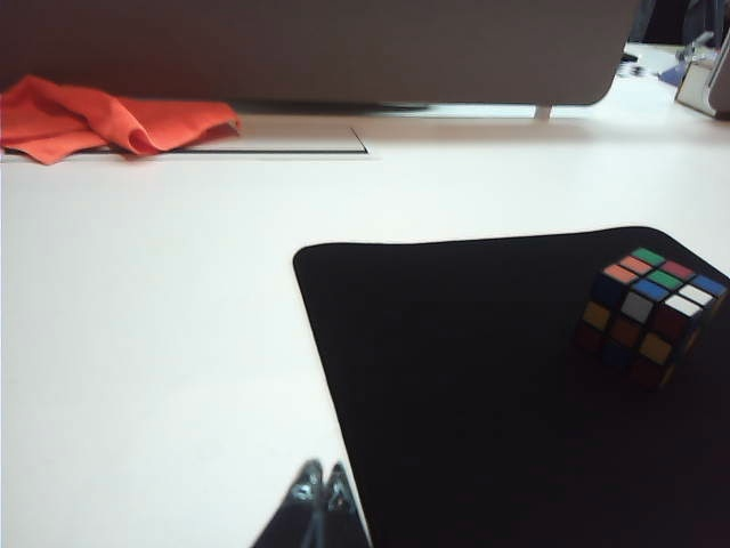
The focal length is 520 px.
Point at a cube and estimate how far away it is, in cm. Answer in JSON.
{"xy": [650, 305], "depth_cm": 30.3}
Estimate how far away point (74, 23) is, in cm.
57.3
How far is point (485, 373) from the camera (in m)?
0.320
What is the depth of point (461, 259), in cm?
43.1
